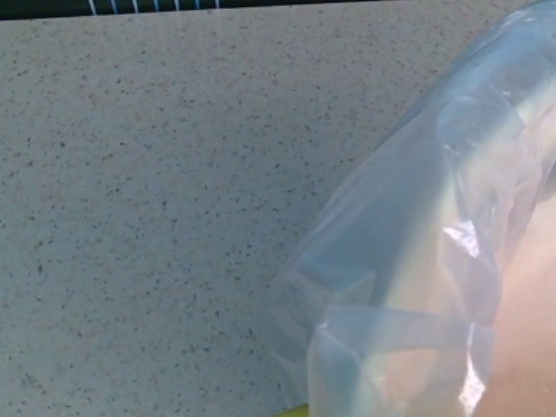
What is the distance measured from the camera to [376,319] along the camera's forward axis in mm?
65

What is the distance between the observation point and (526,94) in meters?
0.08

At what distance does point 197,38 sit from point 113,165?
14.9 centimetres

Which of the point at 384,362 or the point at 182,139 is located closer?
the point at 384,362

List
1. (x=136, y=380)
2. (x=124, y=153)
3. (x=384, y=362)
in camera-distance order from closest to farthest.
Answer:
1. (x=384, y=362)
2. (x=136, y=380)
3. (x=124, y=153)

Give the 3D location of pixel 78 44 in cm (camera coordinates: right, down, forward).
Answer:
(-17.2, -14.3, 51.0)

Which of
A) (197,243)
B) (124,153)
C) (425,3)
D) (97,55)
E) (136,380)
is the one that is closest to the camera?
(136,380)

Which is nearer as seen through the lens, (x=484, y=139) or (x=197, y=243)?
(x=484, y=139)

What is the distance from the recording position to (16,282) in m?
0.40

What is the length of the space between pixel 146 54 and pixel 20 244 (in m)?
0.20

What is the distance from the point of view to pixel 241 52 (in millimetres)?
512

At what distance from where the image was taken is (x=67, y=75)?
1.613ft

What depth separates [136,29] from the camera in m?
0.52

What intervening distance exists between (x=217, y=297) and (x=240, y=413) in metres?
0.08

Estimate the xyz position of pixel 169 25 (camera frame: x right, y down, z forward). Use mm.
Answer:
(-97, -166, 525)

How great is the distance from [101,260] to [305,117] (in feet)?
0.65

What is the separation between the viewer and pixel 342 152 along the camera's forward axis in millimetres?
462

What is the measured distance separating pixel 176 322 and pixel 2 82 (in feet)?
0.85

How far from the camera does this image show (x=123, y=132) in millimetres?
465

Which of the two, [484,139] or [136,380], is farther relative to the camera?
[136,380]

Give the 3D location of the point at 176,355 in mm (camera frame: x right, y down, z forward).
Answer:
(-66, 97, 375)

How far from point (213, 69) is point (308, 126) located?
0.10 m

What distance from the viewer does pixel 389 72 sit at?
1.668 ft
